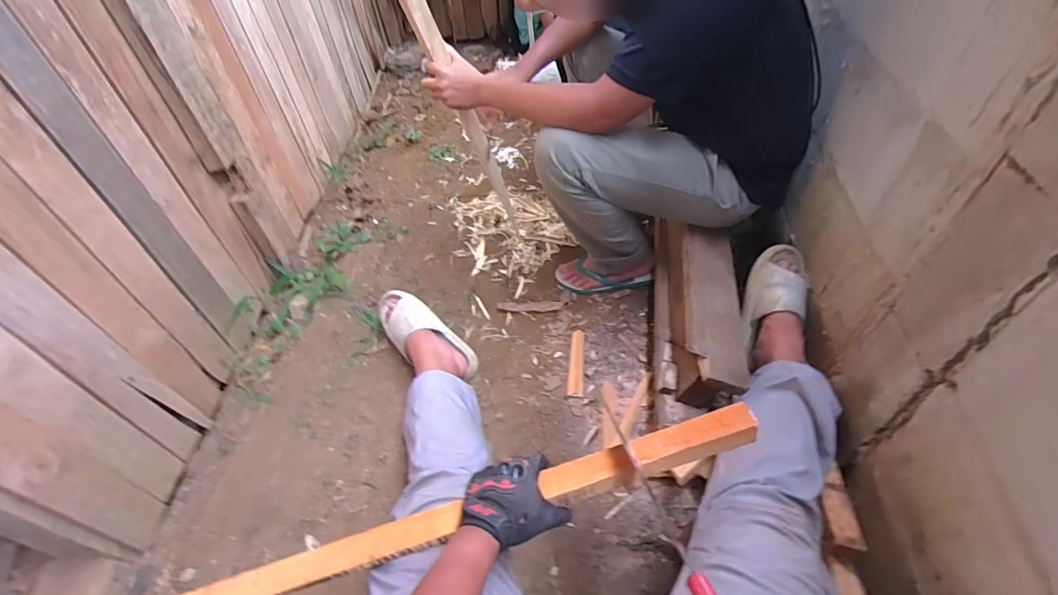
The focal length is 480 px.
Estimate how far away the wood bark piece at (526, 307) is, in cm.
126.9
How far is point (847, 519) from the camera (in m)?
0.772
